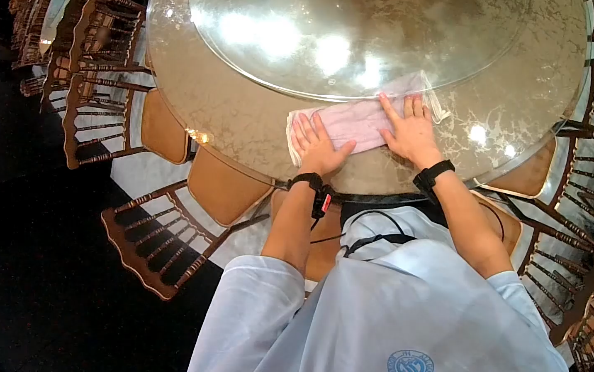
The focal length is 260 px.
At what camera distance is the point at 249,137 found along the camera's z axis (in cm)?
62.8

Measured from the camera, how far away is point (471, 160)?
0.49 meters

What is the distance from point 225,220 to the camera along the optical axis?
1027mm

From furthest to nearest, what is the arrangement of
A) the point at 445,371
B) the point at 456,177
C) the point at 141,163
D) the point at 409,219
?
1. the point at 141,163
2. the point at 409,219
3. the point at 456,177
4. the point at 445,371

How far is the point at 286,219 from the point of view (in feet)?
1.28

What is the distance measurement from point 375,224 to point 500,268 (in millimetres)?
273

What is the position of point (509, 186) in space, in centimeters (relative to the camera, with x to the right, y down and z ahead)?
(80.6, 0.7, 73.5)

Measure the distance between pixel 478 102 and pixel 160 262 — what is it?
3.494 feet

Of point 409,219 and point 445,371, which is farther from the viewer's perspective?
point 409,219

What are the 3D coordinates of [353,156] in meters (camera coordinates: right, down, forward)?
(0.127, -0.066, 0.567)

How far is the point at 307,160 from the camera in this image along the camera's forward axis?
1.728ft

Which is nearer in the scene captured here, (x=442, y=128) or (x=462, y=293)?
(x=462, y=293)

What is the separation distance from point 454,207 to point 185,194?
1.39 meters

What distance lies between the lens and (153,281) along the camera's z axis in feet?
2.34

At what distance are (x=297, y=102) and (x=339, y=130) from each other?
4.65 inches

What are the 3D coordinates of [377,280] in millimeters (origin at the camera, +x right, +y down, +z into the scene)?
(94, 116, 286)

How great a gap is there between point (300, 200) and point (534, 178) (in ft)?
3.14

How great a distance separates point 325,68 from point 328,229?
0.60 m

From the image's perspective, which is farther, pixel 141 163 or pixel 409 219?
pixel 141 163

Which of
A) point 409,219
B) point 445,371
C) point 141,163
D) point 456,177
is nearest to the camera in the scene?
point 445,371

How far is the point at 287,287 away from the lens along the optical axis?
0.974 ft

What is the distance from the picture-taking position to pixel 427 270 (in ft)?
1.02

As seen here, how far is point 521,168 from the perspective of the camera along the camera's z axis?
2.308 ft
